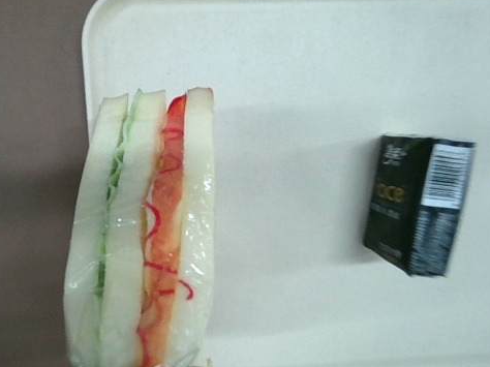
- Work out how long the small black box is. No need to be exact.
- I make the small black box about 76 millimeters.
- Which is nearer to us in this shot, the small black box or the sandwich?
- Pretty sure it's the sandwich.
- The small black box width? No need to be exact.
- Around 53 millimeters across.
